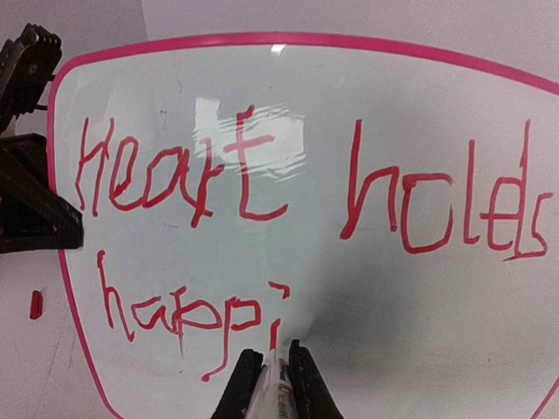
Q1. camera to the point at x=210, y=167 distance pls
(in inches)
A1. About 5.0 in.

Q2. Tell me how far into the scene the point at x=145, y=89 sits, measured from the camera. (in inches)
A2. About 4.9 in.

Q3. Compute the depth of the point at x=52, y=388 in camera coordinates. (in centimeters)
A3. About 22.5 cm.

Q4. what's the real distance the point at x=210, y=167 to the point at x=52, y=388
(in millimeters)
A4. About 314 mm.

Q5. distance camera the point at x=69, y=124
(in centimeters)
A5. About 13.6 cm.

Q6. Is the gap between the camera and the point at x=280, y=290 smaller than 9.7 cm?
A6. No.

